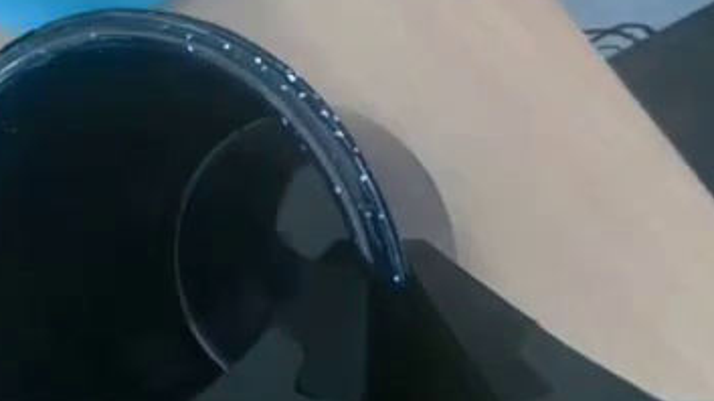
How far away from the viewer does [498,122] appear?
0.214 m

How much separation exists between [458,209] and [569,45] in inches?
2.51

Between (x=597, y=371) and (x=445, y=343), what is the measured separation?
16mm

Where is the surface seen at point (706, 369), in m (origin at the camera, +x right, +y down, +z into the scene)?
(0.103, 0.050, 0.202)

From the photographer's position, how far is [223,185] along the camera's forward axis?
0.162 m

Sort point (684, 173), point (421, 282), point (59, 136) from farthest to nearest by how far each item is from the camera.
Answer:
point (684, 173), point (59, 136), point (421, 282)

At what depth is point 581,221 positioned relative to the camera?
209 mm

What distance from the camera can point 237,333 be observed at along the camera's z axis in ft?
0.531

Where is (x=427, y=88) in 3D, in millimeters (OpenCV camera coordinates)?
(23, -37, 218)

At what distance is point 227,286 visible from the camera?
0.163 metres

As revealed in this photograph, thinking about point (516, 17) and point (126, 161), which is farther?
point (516, 17)

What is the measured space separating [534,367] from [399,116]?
0.157m

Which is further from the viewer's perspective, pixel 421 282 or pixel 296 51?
pixel 296 51

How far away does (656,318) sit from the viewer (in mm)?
204

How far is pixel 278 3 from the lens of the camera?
8.88 inches

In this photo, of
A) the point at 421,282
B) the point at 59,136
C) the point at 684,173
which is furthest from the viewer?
the point at 684,173

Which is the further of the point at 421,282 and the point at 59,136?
the point at 59,136

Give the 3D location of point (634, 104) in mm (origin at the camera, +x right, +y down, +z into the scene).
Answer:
(86, -30, 210)

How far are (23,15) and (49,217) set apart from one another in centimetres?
7.6

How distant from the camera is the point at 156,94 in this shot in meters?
0.134

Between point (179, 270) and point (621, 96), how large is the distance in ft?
0.477

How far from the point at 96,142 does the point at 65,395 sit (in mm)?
55

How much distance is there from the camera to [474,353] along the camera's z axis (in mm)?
70
